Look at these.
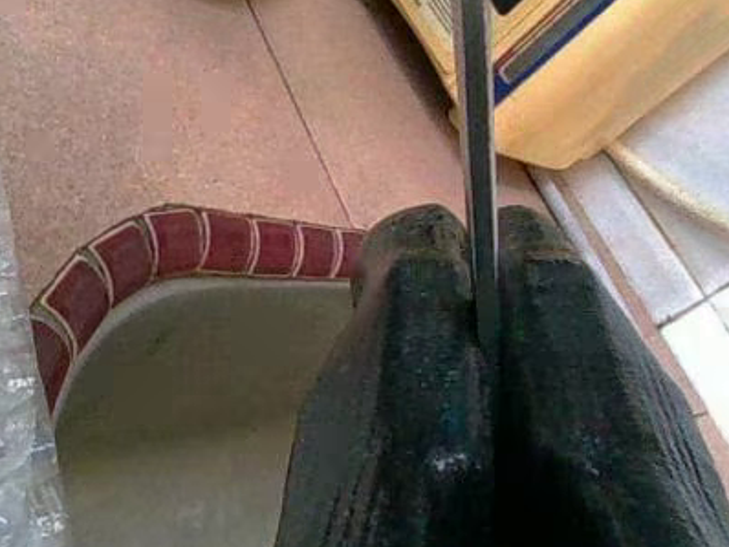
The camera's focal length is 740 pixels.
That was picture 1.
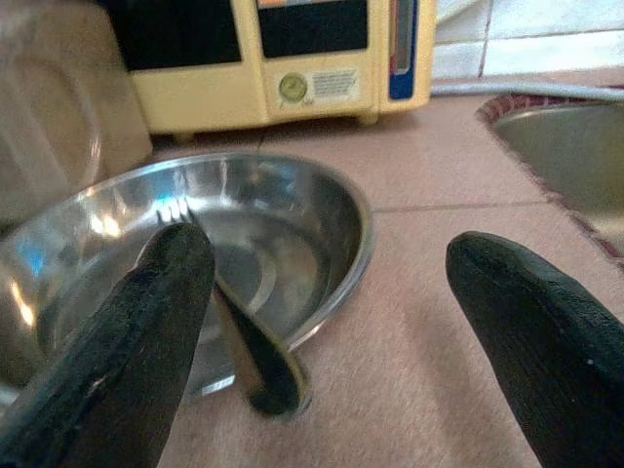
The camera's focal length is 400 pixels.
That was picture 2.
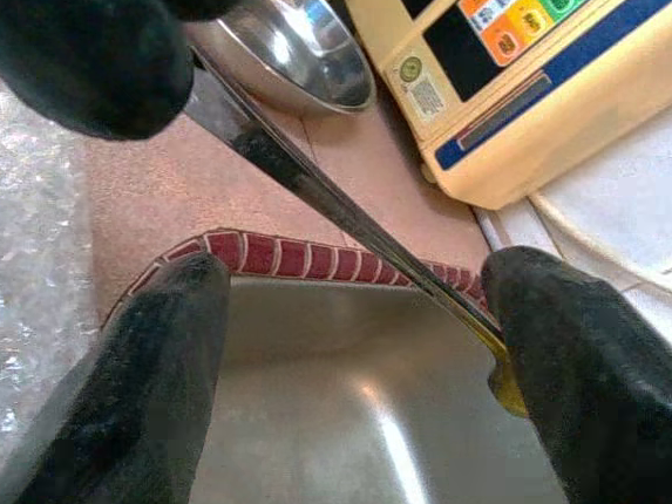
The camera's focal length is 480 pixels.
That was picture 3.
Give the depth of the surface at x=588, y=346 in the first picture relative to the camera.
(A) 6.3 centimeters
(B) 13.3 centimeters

A

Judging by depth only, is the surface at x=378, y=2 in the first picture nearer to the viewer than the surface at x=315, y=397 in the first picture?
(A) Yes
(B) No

B

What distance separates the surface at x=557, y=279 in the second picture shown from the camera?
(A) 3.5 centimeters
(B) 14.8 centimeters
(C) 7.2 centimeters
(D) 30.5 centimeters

C

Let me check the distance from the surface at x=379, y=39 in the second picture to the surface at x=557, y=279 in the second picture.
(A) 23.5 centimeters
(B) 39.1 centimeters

A

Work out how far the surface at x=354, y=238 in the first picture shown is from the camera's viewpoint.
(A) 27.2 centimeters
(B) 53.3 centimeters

A

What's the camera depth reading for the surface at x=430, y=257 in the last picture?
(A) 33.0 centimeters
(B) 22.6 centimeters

A

